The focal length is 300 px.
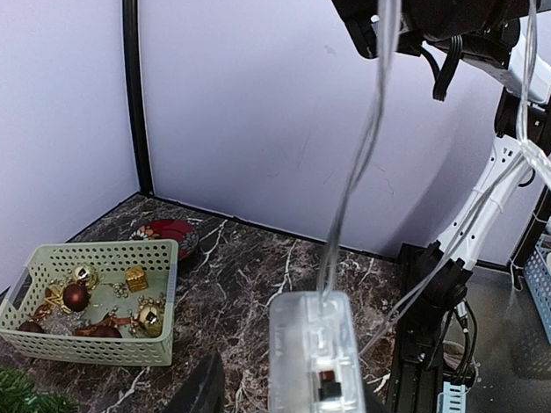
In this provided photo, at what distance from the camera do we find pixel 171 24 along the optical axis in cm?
59.9

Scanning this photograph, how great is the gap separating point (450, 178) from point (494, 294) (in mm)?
265

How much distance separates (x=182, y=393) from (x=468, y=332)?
53.5cm

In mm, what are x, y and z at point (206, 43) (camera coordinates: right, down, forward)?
(-153, -365, 596)

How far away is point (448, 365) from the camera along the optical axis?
1.237 ft

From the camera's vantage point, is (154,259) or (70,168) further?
(70,168)

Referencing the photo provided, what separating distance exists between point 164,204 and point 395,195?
56.1 centimetres

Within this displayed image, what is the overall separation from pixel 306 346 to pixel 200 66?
2.281 feet

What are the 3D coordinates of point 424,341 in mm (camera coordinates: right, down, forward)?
(239, 213, 407)

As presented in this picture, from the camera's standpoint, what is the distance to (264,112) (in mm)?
627

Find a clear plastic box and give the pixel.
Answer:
(311, 355)

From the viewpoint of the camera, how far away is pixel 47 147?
1.704 ft

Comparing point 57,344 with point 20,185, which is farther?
point 20,185

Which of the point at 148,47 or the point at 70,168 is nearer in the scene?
the point at 70,168

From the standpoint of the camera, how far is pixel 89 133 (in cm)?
62.2

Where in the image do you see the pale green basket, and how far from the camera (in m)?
[90,349], 0.323 m

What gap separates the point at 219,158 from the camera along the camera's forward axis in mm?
729

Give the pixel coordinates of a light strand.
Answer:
(349,189)

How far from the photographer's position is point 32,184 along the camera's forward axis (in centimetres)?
50.0

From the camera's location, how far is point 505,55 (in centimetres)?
16.9
